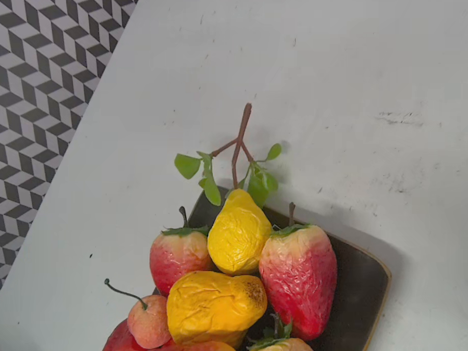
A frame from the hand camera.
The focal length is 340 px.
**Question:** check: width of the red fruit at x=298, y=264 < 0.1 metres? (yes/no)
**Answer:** yes

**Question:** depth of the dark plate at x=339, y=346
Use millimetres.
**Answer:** approx. 253 millimetres

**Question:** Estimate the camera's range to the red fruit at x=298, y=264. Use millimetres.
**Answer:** approx. 247 millimetres

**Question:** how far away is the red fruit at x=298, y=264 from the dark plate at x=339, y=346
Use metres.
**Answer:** approx. 0.066 metres

